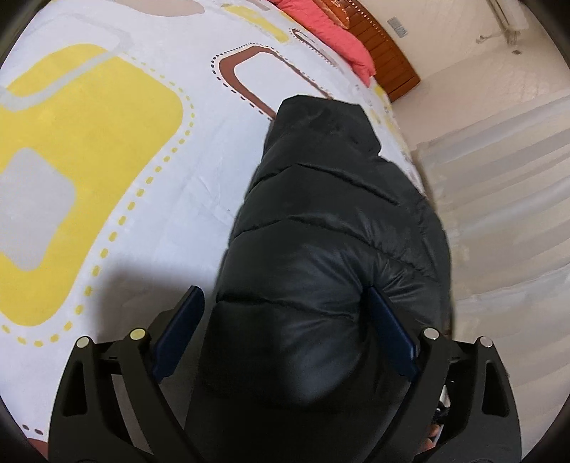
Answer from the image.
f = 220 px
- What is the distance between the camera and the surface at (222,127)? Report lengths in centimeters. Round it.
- 17 centimeters.
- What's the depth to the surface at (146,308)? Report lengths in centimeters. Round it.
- 10 centimeters.
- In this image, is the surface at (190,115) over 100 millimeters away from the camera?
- Yes.
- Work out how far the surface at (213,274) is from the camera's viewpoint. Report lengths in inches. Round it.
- 5 inches.
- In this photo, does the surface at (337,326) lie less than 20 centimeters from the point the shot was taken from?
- Yes.
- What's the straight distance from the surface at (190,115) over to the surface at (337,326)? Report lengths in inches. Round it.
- 7 inches.
